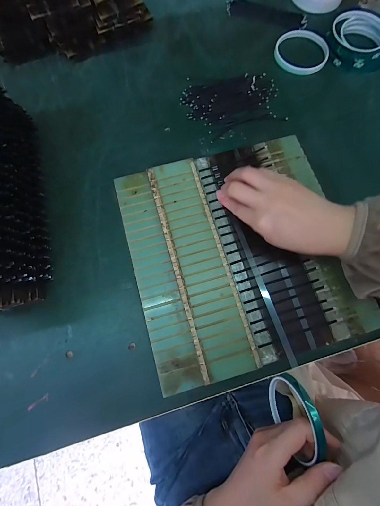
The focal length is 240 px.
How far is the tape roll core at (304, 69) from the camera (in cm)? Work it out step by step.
Endpoints: (273, 52), (329, 52)
True size ≈ 8.7 cm
Size in the image = 329 - 273 = 56 px
Distance from the camera = focal length * true size / size in the image = 240 * 8.7 / 56 = 37.3 cm
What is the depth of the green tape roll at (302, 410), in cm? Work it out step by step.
Endpoints: (274, 376), (320, 462)
True size ≈ 10.6 cm
Size in the image = sqrt((320 - 274)^2 + (462 - 376)^2) = 98 px
Distance from the camera = focal length * true size / size in the image = 240 * 10.6 / 98 = 26.0 cm
